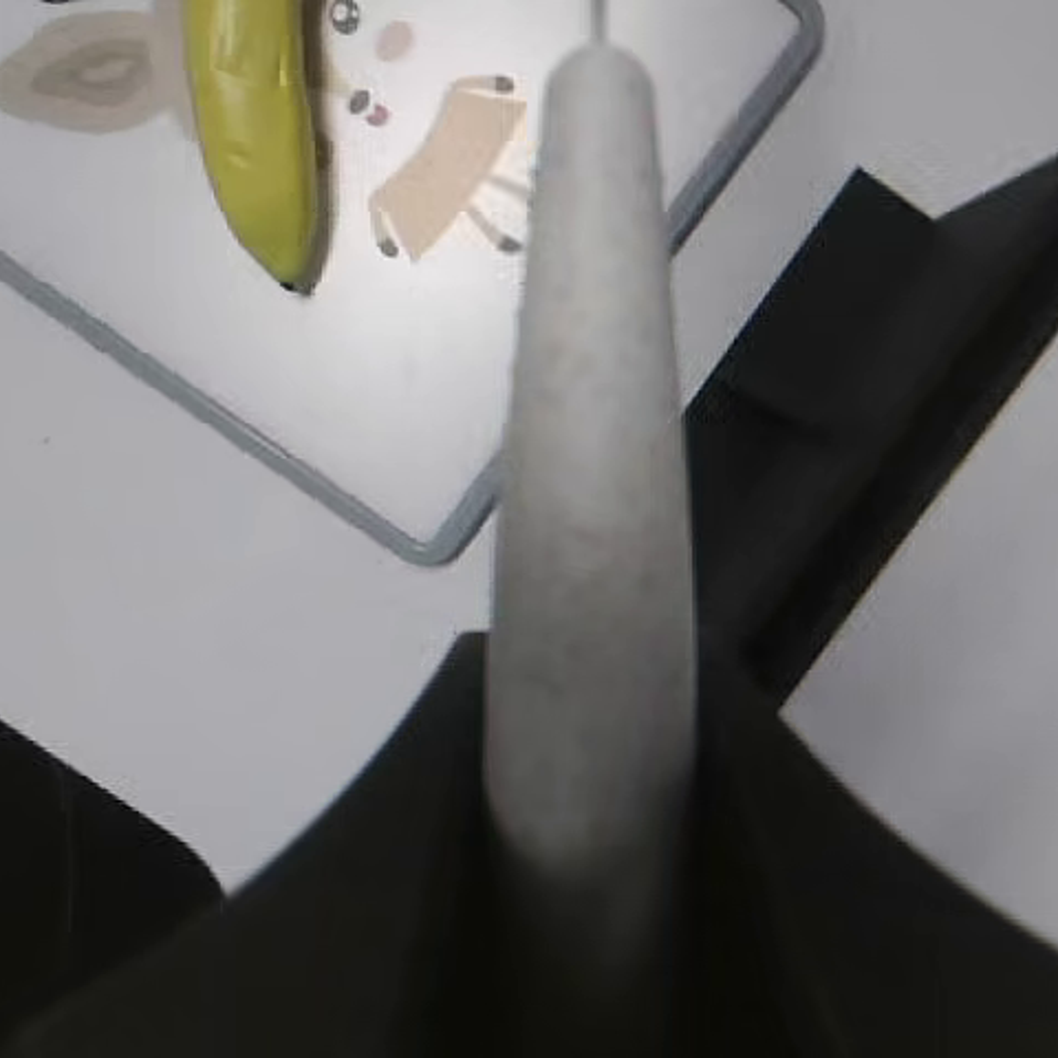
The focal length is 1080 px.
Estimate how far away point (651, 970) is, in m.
0.089
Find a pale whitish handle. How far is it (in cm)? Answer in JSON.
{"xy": [589, 715], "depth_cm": 9.0}
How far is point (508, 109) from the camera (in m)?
0.340
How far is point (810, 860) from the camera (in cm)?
7.5
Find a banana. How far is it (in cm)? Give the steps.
Location: (241, 42)
Endpoints: (201, 147), (313, 138)
Span in pixels = sqrt((313 - 201)^2 + (147 - 138)^2) = 112 px
Physical span: about 3.2 cm
Distance = focal length * physical span / span in pixels = 1080 * 3.2 / 112 = 30.9 cm
